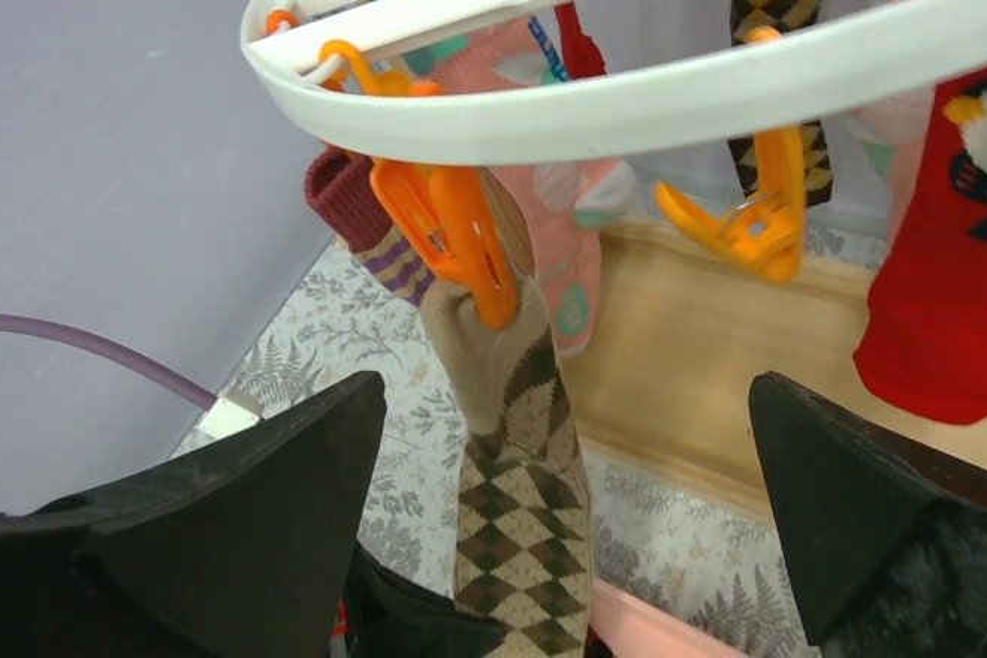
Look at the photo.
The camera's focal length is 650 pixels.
The remaining forward travel before the fingers are even with the pink sock @ (534, 187) is 27.0 centimetres.
Distance from the fingertips to the argyle sock @ (522, 557): 22.1 centimetres.
Measured against the claw, the pink sock @ (534, 187) lies left.
